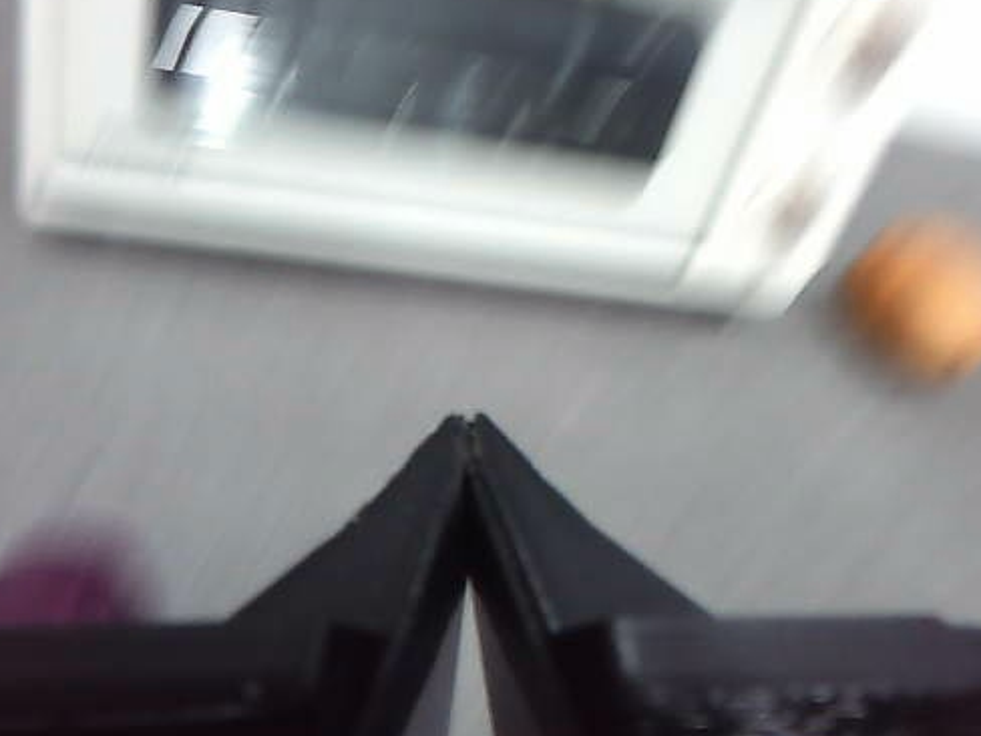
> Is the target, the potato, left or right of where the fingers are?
right
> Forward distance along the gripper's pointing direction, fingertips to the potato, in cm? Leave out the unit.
31.3
